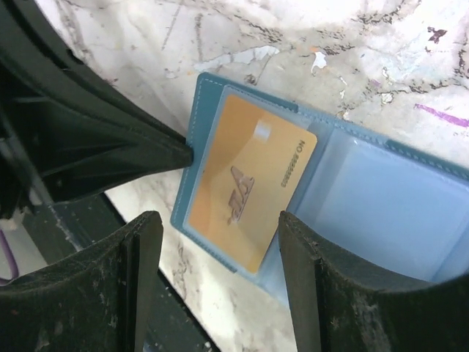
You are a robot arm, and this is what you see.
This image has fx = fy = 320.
[request] Give the horizontal offset in the image from the fingertips to the open card holder at 393,198.
[reply] 7.5cm to the right
[request] Give the horizontal offset in the image from the fingertips to the gold credit card at 250,194.
[reply] 1.7cm to the right
[request] Depth of the open card holder at 393,198 from the viewer?
[reply] 13.5cm
